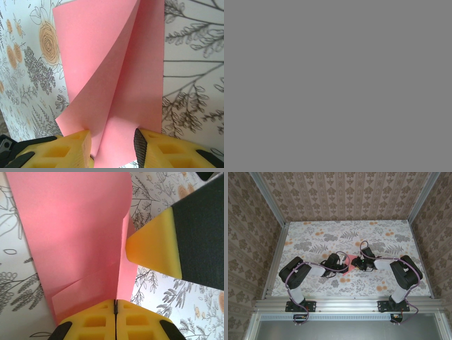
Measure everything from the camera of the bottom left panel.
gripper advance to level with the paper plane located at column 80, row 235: 2.6 centimetres
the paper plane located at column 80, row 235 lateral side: left
